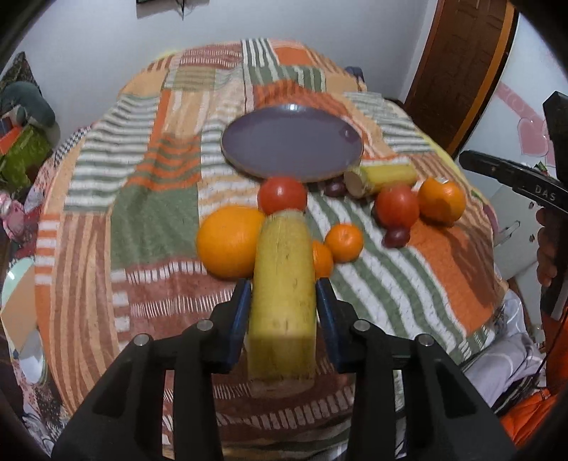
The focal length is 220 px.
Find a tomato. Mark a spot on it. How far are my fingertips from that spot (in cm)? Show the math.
Where the fingertips would meet: at (284, 285), depth ≈ 13.1 cm
Tomato: at (282, 195), depth ≈ 18.9 cm
Forward = object depth - fingertip depth = 18.9 - 13.1 = 5.8 cm
Right of the fingertips ≈ -0.2 cm
Down from the fingertips ≈ -6.4 cm
Distance = sqrt(forward^2 + right^2 + down^2) = sqrt(5.8^2 + (-0.2)^2 + (-6.4)^2) = 8.6 cm
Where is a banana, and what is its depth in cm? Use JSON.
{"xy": [282, 284], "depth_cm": 10.7}
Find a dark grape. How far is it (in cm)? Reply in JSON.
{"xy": [396, 237], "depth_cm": 18.6}
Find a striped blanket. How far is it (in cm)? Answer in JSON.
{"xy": [142, 220], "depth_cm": 19.3}
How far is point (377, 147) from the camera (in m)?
0.32
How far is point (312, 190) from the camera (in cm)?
24.0
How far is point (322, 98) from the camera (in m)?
0.38
